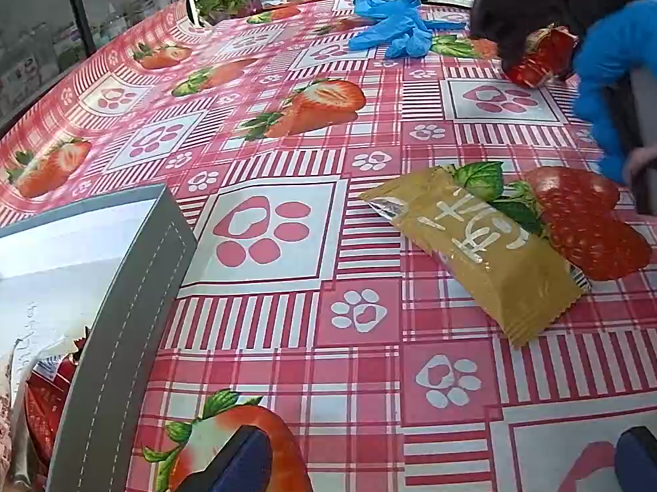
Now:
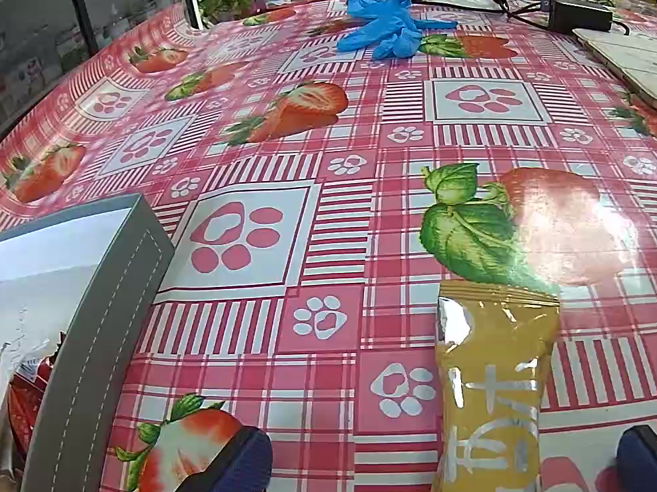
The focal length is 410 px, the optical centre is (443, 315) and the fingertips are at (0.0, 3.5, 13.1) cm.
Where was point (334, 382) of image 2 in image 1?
[378, 375]
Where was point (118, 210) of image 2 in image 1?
[142, 202]
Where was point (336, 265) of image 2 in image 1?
[371, 260]
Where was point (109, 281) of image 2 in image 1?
[135, 273]
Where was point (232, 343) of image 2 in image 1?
[267, 338]
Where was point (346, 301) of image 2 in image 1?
[385, 295]
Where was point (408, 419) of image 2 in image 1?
[455, 409]
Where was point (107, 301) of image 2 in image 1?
[132, 295]
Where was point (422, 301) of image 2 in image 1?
[460, 294]
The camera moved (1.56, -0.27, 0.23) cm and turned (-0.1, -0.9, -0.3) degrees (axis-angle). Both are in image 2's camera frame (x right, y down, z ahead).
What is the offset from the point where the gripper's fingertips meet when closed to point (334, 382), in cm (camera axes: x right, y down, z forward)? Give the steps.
Match in image 1: (378, 375)
Lens distortion: small
Corrected for the turn = (378, 375) rotated by (0.1, 0.9, 0.3) degrees = (384, 374)
Parallax in x = 384 - 334 = 50 px
Pixels from centre = 384 - 443 = -59 px
Depth = (focal length * move right - pixels from centre * move ahead) / parallax = (410 * 1.56 - (-59) * 0.23) / 50 = (639.6 - (-13.57)) / 50 = 653.17 / 50 = 13.1 cm
Right of the camera = (x - centre x) * depth / focal length = (334 - 443) * 13.1 / 410 = -3.5 cm
Down from the camera = (y - centre y) * depth / focal length = (382 - 315) * 13.1 / 410 = 2.1 cm
Offset = (right, down, depth) - fingertips = (-3.5, 2.1, 13.1) - (0.0, 3.5, 13.1) = (-3.5, -1.4, 0.0) cm
Between the fingers? maybe
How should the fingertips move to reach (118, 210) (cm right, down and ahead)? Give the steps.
Match in image 1: (142, 202)
Lens distortion: too large to triangulate
Depth by eye ~ 13.2 cm
Right of the camera ~ -14.0 cm
Down from the camera ~ -4.5 cm
Offset = (right, down, depth) - fingertips = (-14.0, -4.5, 13.2) - (0.0, 3.5, 13.1) = (-14.0, -8.0, 0.1) cm
Between the fingers? no
